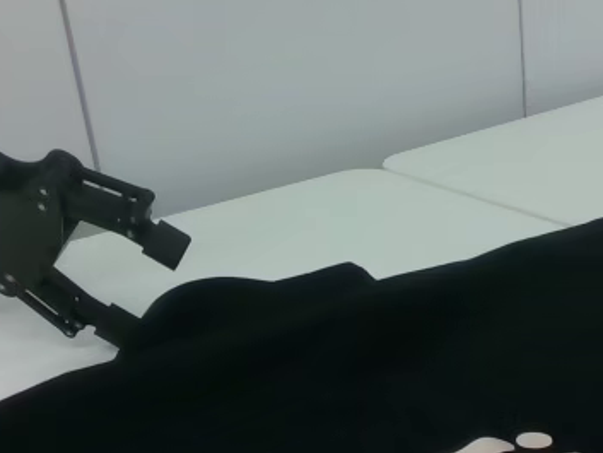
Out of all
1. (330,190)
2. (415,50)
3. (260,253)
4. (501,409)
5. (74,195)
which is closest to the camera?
(501,409)

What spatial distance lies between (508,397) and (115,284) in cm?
30.0

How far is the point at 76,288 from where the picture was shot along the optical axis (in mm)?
555

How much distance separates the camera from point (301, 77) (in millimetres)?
875

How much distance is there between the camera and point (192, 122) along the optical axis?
848mm

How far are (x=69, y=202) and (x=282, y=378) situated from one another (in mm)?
143

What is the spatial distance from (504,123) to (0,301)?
0.476 metres

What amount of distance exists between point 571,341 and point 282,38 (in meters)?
0.452

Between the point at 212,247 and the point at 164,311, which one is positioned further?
the point at 212,247

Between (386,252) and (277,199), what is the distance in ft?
0.543

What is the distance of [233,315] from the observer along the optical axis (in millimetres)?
545

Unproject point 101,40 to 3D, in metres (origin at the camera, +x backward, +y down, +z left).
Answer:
(-0.804, -0.143, 0.154)

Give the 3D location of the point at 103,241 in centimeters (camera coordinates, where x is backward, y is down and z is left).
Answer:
(-74.8, 1.1, 14.3)

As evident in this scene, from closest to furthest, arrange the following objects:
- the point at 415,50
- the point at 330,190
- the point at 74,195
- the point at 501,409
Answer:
the point at 501,409 < the point at 74,195 < the point at 330,190 < the point at 415,50

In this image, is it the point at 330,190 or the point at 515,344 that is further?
the point at 330,190

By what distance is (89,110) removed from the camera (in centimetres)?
81.4

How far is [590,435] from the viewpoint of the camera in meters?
0.407

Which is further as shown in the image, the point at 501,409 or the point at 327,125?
the point at 327,125

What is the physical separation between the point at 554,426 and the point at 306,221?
34.0cm

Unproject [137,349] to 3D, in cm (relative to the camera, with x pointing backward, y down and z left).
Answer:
(-52.9, 6.3, 8.4)

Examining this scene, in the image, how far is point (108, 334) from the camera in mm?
554

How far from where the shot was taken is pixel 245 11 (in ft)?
2.762

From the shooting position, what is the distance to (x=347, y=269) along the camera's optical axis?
1.949ft
